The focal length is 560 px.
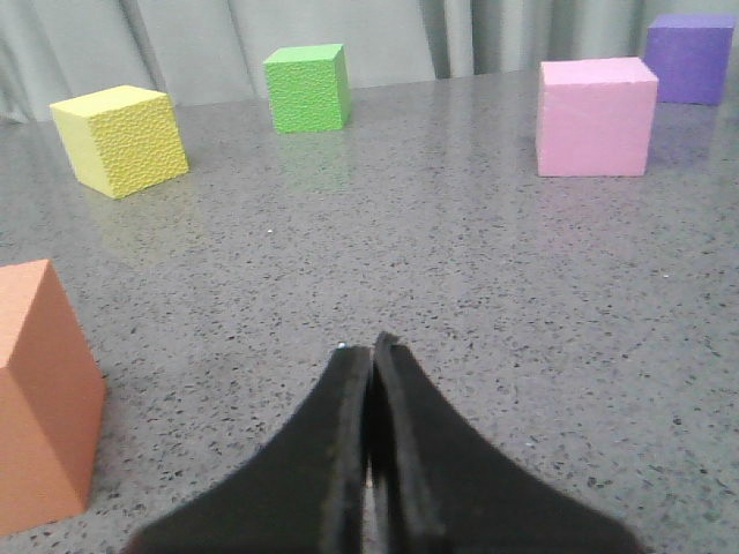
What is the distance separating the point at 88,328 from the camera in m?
0.27

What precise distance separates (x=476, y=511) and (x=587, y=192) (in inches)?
12.19

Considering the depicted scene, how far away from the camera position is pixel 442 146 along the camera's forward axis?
43.3 centimetres

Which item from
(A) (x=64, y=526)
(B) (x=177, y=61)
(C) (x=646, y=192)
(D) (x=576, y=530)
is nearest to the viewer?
(D) (x=576, y=530)

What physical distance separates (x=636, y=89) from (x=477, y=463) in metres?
0.31

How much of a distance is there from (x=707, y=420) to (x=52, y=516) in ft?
0.69

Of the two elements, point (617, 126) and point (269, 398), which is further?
point (617, 126)

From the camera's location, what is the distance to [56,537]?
0.563 feet

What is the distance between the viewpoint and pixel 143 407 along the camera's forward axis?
0.22m

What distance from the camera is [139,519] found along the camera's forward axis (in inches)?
6.87

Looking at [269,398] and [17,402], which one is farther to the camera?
[269,398]

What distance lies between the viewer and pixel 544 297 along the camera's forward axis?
0.833ft

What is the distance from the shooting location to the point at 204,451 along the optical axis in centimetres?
19.5

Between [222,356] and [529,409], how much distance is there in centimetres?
12.5

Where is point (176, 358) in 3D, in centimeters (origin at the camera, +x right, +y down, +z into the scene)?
(-8.2, 4.5, 24.0)

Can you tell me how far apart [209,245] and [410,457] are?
0.27 m

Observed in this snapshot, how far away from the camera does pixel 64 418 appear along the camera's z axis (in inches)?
7.06

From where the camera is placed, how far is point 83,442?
19.0cm

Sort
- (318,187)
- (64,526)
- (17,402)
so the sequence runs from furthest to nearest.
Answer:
(318,187), (64,526), (17,402)

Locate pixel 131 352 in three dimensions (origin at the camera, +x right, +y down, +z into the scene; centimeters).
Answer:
(-10.4, 4.4, 24.7)

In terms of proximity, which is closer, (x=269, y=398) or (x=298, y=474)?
(x=298, y=474)

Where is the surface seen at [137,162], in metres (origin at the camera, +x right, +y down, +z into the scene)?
(-0.164, -0.063, 0.400)

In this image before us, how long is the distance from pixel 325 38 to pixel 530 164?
0.30 metres
